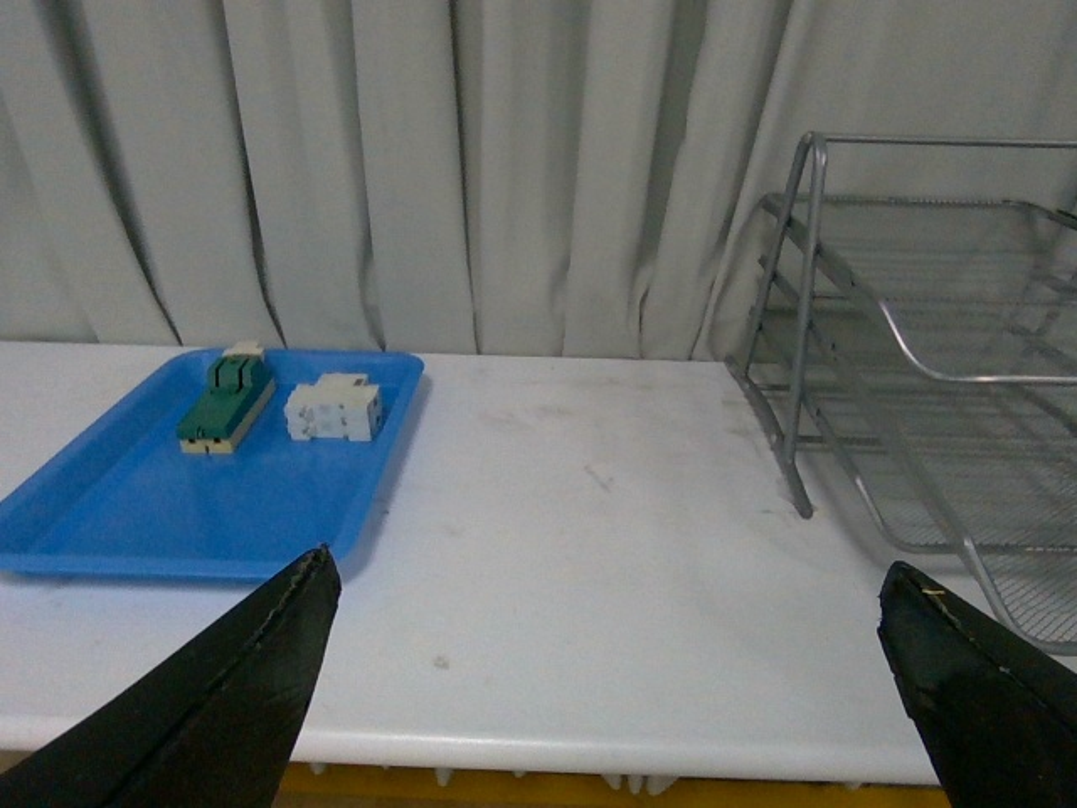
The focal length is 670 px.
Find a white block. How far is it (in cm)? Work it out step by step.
Location: (334, 409)
Endpoints: (285, 408), (381, 408)
Size in pixels = 381 - 285 = 96 px
Actual size: about 8.3 cm
Distance = focal length * actual size / size in pixels = 670 * 8.3 / 96 = 57.9 cm
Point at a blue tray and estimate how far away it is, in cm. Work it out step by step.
Location: (153, 504)
Endpoints: (42, 467), (387, 467)
Size in pixels = 387 - 42 = 345 px
Actual size: about 27.2 cm
Distance = focal length * actual size / size in pixels = 670 * 27.2 / 345 = 52.8 cm
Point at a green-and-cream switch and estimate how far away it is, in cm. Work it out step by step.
Location: (221, 406)
Endpoints: (204, 390), (255, 420)
Size in pixels = sqrt((255 - 204)^2 + (420 - 390)^2) = 59 px
Actual size: about 5.6 cm
Distance = focal length * actual size / size in pixels = 670 * 5.6 / 59 = 63.6 cm
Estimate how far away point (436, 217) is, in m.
0.665
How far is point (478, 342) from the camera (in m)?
0.755
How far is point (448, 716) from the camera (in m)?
0.371
